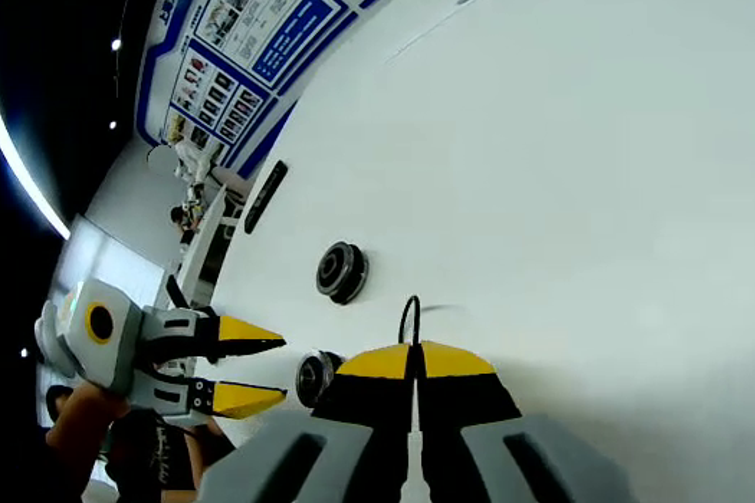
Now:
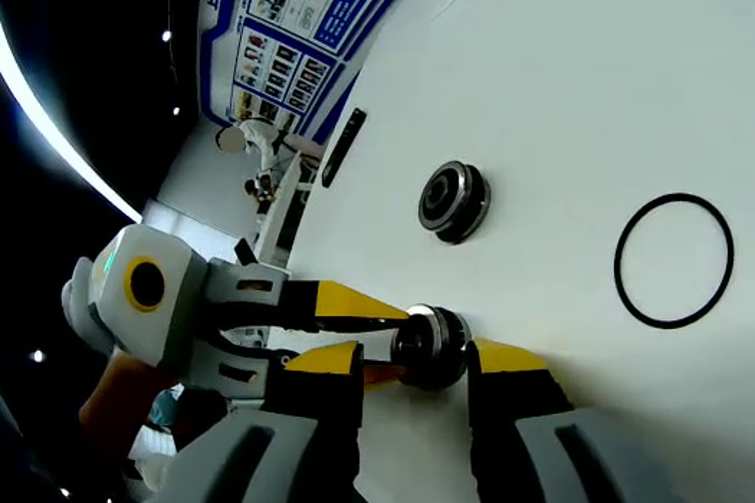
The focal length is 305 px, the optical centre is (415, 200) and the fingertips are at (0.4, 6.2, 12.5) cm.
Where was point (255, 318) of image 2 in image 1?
[178, 350]
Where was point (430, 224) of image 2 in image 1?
[323, 290]
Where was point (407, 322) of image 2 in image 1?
[305, 361]
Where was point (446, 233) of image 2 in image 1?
[334, 297]
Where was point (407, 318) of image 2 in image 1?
[305, 358]
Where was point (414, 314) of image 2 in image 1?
[310, 355]
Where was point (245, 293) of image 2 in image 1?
[170, 330]
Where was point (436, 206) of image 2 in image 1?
[328, 276]
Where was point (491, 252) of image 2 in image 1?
[364, 313]
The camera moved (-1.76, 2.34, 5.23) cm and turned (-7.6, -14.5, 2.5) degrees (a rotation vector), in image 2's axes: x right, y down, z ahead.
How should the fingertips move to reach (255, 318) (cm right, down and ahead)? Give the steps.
Same point in image 1: (178, 350)
Lens distortion: too large to triangulate
Depth ≈ 14.5 cm
Right of the camera ≈ -9.0 cm
Down from the camera ≈ 6.6 cm
From the fingertips = (right, down, depth) - fingertips = (-9.0, 6.6, 14.5) - (0.4, 6.2, 12.5) = (-9.4, 0.4, 2.0) cm
Between the fingers? no
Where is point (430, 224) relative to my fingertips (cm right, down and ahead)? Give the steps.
Same point in image 1: (323, 290)
Lens distortion: too large to triangulate
Depth ≈ 16.2 cm
Right of the camera = (x - centre x) × depth / focal length = (430 - 415) × 16.2 / 305 = 0.8 cm
Down from the camera = (y - centre y) × depth / focal length = (224 - 200) × 16.2 / 305 = 1.3 cm
From the fingertips = (right, down, depth) - fingertips = (0.8, 1.3, 16.2) - (0.4, 6.2, 12.5) = (0.4, -4.9, 3.7) cm
Between the fingers? no
